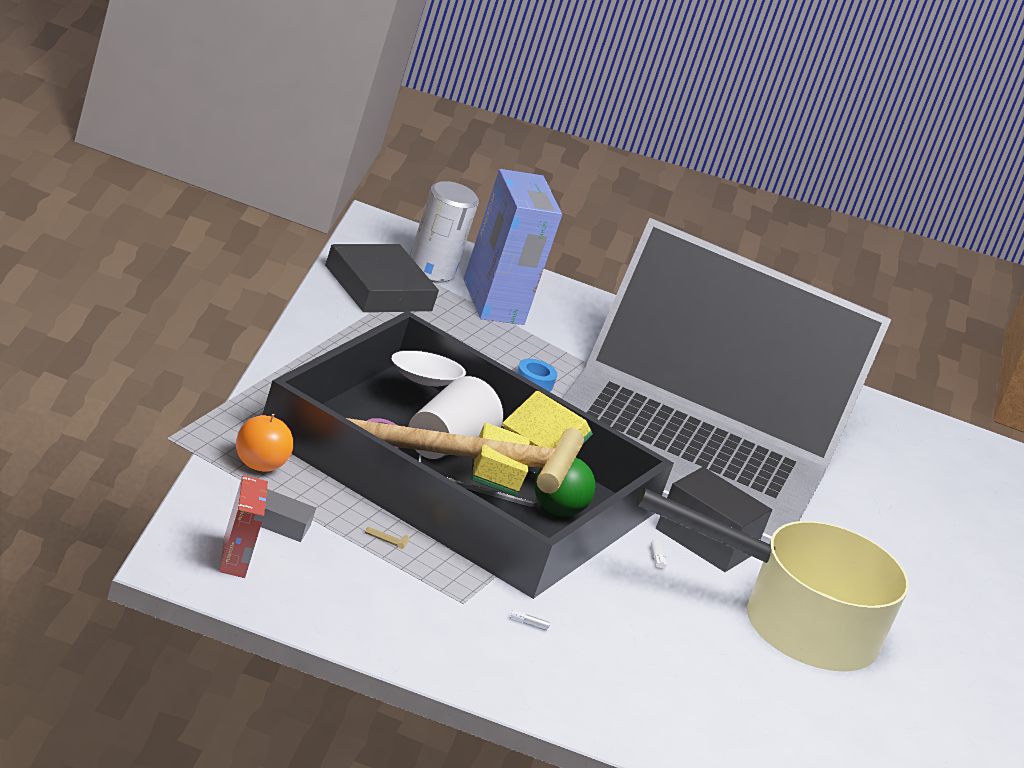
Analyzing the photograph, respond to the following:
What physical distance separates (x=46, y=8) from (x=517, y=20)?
3.333 feet

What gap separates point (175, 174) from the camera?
621.5 cm

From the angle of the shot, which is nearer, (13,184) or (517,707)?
(517,707)

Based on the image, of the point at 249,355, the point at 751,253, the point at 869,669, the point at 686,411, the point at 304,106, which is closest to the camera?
the point at 869,669

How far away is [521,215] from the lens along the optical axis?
4052mm

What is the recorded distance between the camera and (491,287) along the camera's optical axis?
4.102 meters

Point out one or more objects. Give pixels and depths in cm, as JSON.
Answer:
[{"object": "hammer", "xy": [472, 447], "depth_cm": 366.5}, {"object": "battery", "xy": [530, 620], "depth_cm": 353.1}]

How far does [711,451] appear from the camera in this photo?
3.975 metres

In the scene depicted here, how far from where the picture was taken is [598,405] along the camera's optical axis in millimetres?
3992

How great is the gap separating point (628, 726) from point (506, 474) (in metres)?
0.375

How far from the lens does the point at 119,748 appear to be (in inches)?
181.95

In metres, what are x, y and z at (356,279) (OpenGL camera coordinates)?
(-0.201, 0.135, -4.059)

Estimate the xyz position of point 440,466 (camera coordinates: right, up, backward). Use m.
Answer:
(-0.086, -0.099, -3.753)

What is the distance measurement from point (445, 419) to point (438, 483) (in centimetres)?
14.2

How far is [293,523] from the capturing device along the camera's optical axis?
11.604 ft

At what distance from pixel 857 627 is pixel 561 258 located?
2.876 m

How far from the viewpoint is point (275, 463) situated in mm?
3624

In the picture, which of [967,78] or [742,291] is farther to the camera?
[967,78]
